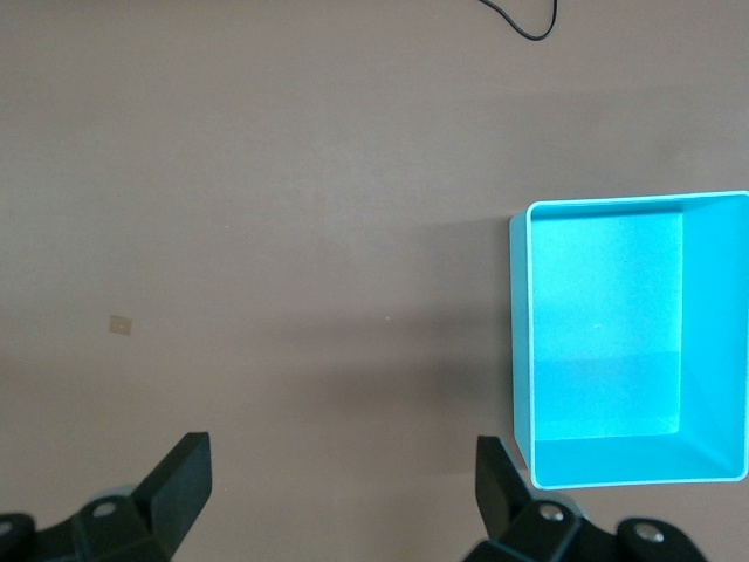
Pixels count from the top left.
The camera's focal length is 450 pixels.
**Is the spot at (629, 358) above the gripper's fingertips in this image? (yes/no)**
Yes

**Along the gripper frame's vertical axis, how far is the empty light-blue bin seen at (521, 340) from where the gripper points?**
5.1 cm down

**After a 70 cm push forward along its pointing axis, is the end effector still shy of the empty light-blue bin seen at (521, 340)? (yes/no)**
No

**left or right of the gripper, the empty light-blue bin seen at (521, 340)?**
Right

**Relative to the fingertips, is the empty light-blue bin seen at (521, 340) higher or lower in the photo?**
Higher

